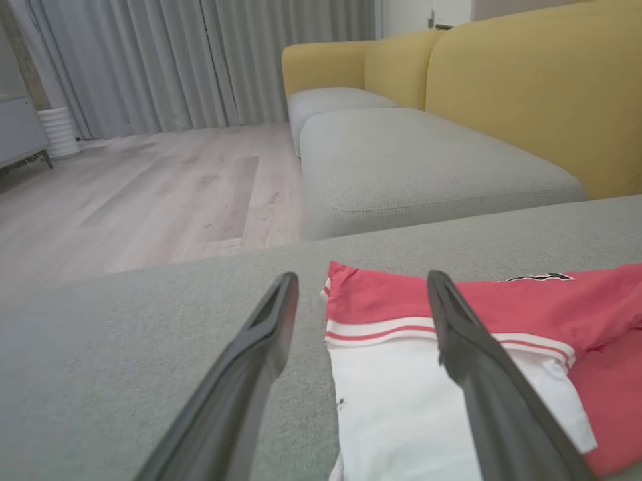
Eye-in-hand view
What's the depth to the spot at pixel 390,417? Depth: 16.7 cm.
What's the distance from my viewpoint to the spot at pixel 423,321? Its depth is about 21.1 cm.
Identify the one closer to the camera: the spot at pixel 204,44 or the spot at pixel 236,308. The spot at pixel 236,308.
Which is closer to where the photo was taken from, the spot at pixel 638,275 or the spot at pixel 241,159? That would be the spot at pixel 638,275.
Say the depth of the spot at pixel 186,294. Somewhere near 33.0 cm.
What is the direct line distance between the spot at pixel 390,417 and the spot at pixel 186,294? ~23.6 cm
